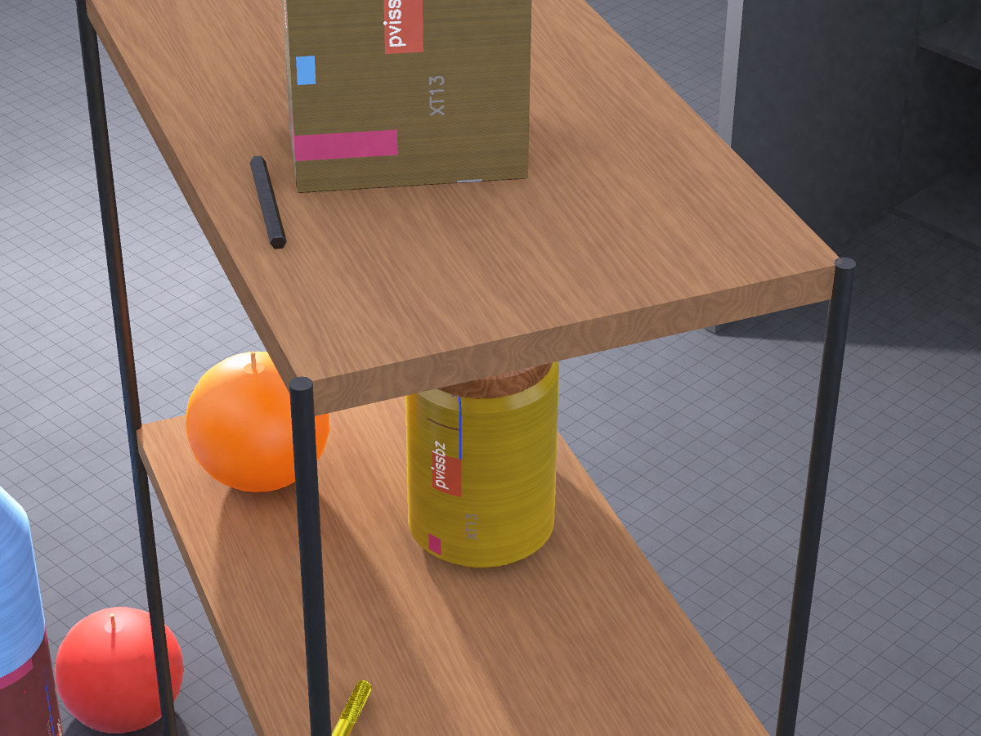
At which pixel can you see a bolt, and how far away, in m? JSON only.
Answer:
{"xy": [352, 709], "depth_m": 0.974}

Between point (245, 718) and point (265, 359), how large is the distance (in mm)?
373

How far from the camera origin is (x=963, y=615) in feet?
4.829

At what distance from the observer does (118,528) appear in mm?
1543

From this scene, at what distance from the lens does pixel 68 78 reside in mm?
2129

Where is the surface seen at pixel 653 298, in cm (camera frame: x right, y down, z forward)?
(6.2, -2.7, 78.5)

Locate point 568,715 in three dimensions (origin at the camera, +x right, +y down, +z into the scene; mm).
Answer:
(37, 167, 985)

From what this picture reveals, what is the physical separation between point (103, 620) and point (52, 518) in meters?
0.224

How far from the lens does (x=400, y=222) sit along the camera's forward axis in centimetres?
82.9

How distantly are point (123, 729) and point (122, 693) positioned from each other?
0.104 feet

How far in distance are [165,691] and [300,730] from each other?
0.330 m

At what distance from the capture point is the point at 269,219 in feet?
2.687

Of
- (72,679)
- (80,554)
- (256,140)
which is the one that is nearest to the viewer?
(256,140)

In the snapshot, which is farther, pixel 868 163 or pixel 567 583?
pixel 868 163

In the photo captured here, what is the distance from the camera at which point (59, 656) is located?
134.8 cm

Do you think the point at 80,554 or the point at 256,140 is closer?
the point at 256,140

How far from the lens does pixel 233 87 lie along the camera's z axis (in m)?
0.922

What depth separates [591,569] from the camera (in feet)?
3.515
